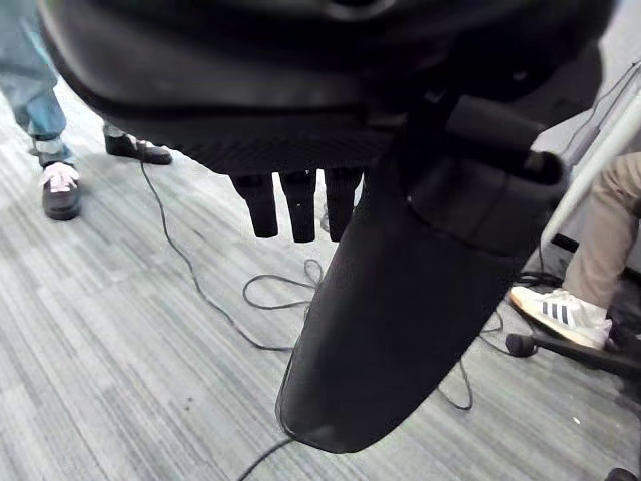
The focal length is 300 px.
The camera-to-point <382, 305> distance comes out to 66 mm.
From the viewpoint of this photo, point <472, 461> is 636 mm away.
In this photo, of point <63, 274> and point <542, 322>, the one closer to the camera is point <63, 274>.
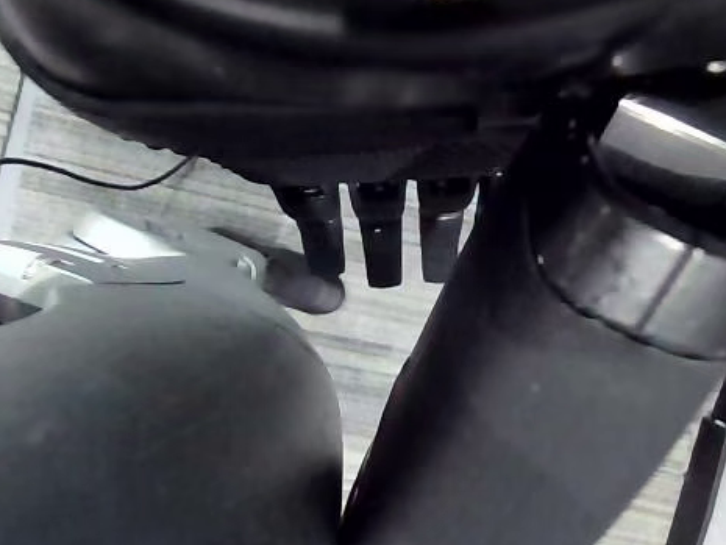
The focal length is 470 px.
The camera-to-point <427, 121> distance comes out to 67 mm.
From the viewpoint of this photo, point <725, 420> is 665 mm away.
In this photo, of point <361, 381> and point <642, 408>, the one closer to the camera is point <642, 408>.
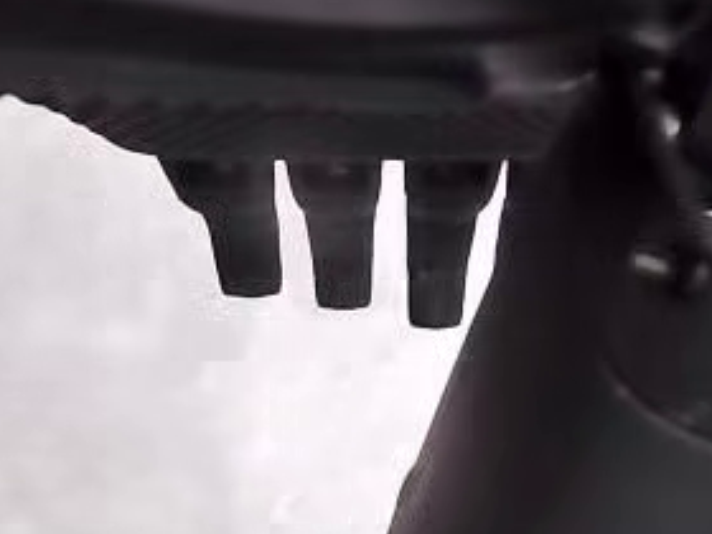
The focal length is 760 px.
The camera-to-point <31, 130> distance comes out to 426 mm.
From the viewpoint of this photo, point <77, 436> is 465 mm away.
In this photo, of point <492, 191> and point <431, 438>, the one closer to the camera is point <431, 438>.
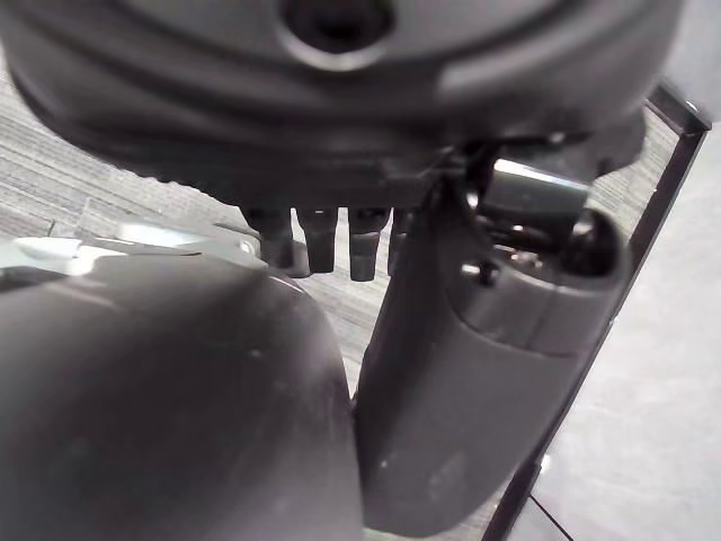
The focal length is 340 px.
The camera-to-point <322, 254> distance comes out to 169 mm.
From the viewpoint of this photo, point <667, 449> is 584 mm away.
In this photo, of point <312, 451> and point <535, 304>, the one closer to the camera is point <535, 304>.
